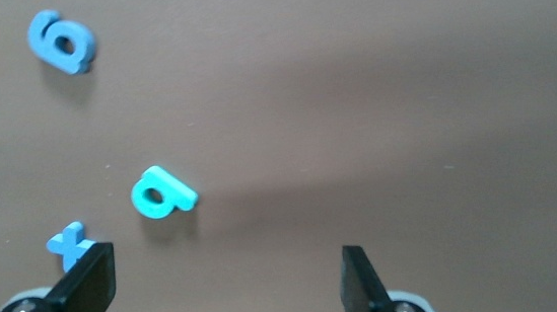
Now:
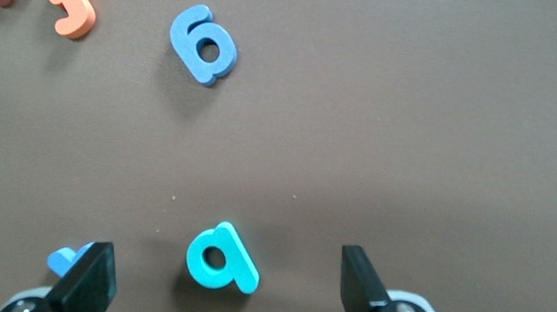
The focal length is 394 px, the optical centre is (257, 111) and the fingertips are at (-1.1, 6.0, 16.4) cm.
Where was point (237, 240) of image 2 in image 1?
[164, 176]
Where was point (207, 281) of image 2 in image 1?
[157, 214]
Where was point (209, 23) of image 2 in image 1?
[55, 23]
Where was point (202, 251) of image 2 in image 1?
[142, 195]
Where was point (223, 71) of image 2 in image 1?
[86, 55]
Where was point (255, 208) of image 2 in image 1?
[168, 146]
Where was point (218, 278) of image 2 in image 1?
[163, 208]
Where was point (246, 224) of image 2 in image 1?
[168, 160]
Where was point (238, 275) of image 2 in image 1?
[176, 200]
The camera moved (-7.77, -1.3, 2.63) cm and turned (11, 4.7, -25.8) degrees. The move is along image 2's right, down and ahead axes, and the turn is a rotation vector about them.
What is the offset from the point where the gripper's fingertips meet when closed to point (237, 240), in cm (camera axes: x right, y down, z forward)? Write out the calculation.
Same point in image 1: (164, 176)
Lens distortion: small
Corrected for the turn = (164, 176) rotated by (-11, -4.7, 25.8) degrees = (88, 198)
Disparity in x = 88 - 237 = -149 px
Pixels from centre = 88 - 257 = -169 px
Depth = (focal length × move right - pixels from centre × move ahead) / disparity = (394 × (-7.77) - (-169) × 2.63) / (-149) = (-3061.38 - (-444.47)) / (-149) = -2616.91 / (-149) = 17.6 cm
Right of the camera = (x - centre x) × depth / focal length = (237 - 257) × 17.6 / 394 = -0.9 cm
Down from the camera = (y - centre y) × depth / focal length = (240 - 111) × 17.6 / 394 = 5.8 cm
Offset = (right, down, depth) - fingertips = (-0.9, 5.8, 17.6) - (-1.1, 6.0, 16.4) = (0.2, -0.2, 1.2) cm
Is that point where the fingertips would close? maybe
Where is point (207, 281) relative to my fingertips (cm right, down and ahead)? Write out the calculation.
Same point in image 1: (157, 214)
Lens distortion: small
Corrected for the turn = (157, 214) rotated by (-11, -4.7, 25.8) degrees = (59, 234)
Disparity in x = 59 - 207 = -148 px
Pixels from centre = 59 - 257 = -198 px
Depth = (focal length × move right - pixels from centre × move ahead) / disparity = (394 × (-7.77) - (-198) × 2.63) / (-148) = (-3061.38 - (-520.74)) / (-148) = -2540.64 / (-148) = 17.2 cm
Right of the camera = (x - centre x) × depth / focal length = (207 - 257) × 17.2 / 394 = -2.2 cm
Down from the camera = (y - centre y) × depth / focal length = (281 - 111) × 17.2 / 394 = 7.4 cm
Offset = (right, down, depth) - fingertips = (-2.2, 7.4, 17.2) - (-1.1, 6.0, 16.4) = (-1.1, 1.4, 0.8) cm
Is that point where the fingertips would close? maybe
